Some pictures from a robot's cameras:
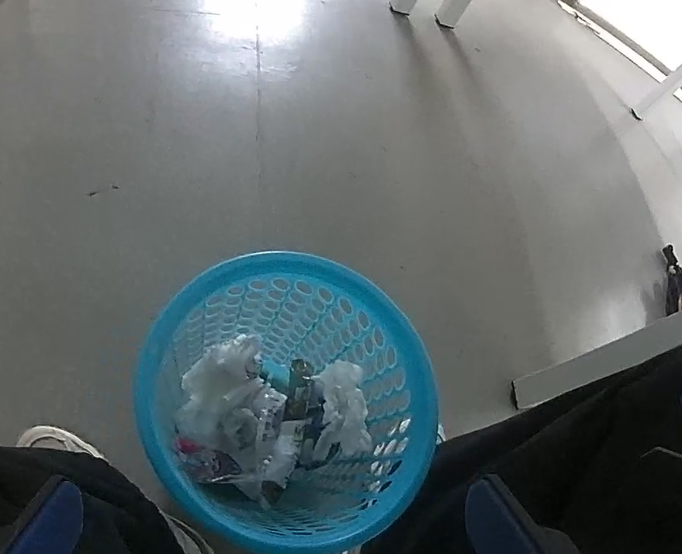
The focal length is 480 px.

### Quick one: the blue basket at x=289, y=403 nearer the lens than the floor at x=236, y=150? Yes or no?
yes

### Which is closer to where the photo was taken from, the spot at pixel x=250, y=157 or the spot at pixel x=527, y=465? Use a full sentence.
The nearer to the camera, of the spot at pixel x=250, y=157 and the spot at pixel x=527, y=465, is the spot at pixel x=527, y=465.

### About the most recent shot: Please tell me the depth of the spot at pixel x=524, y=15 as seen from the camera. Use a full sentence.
The z-distance from the camera to the spot at pixel x=524, y=15 is 161.0 centimetres.

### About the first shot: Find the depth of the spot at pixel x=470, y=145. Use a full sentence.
The range from the camera to the spot at pixel x=470, y=145 is 102.9 centimetres.

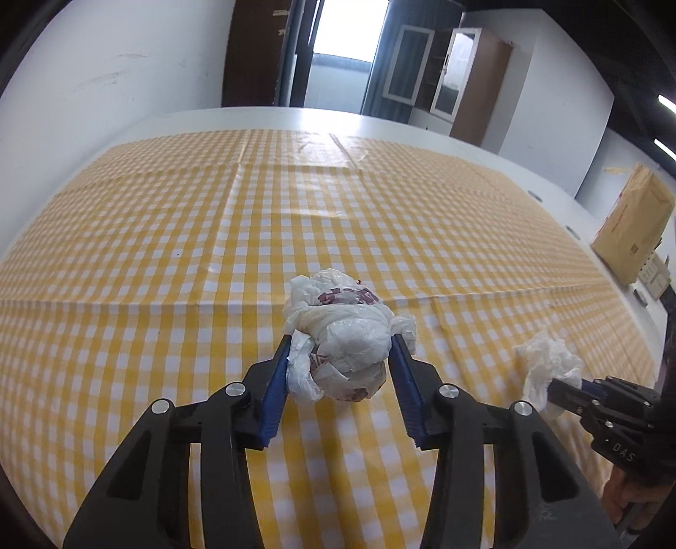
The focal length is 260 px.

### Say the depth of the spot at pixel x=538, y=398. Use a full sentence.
Looking through the camera, the spot at pixel x=538, y=398 is about 14.0 centimetres away.

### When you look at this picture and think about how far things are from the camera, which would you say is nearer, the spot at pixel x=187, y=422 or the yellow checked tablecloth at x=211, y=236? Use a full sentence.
Between the spot at pixel x=187, y=422 and the yellow checked tablecloth at x=211, y=236, the one closer to the camera is the spot at pixel x=187, y=422.

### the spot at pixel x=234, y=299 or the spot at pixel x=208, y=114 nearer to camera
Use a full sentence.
The nearer to the camera, of the spot at pixel x=234, y=299 and the spot at pixel x=208, y=114, is the spot at pixel x=234, y=299.

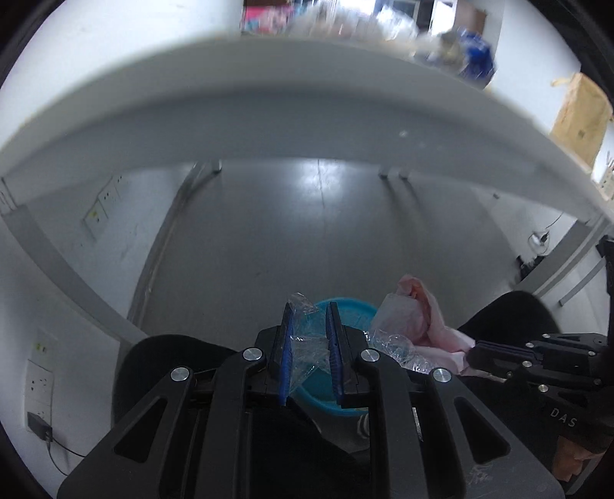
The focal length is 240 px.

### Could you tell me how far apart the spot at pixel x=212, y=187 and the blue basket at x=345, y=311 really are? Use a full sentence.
From the spot at pixel x=212, y=187 to the blue basket at x=345, y=311 it is 102.0 centimetres.

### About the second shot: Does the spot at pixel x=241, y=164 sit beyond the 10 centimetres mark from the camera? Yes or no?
yes

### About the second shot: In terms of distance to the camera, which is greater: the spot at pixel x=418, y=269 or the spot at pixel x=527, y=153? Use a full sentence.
Between the spot at pixel x=418, y=269 and the spot at pixel x=527, y=153, the one lying at greater depth is the spot at pixel x=527, y=153.

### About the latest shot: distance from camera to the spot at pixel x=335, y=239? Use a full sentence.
The estimated depth of the spot at pixel x=335, y=239 from the camera is 100.3 centimetres.

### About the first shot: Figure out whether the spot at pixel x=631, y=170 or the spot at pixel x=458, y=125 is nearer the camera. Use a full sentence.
Between the spot at pixel x=458, y=125 and the spot at pixel x=631, y=170, the one more in the foreground is the spot at pixel x=458, y=125.

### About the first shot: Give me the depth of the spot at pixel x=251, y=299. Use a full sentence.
The image puts the spot at pixel x=251, y=299 at a depth of 48.0 centimetres.

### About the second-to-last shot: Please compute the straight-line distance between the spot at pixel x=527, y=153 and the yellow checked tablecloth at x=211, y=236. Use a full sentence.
In the real scene, the spot at pixel x=527, y=153 and the yellow checked tablecloth at x=211, y=236 are separated by 280.6 centimetres, point to point.

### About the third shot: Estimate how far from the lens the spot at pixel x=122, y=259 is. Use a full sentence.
Relative to the camera, the spot at pixel x=122, y=259 sits at a depth of 62.8 centimetres.

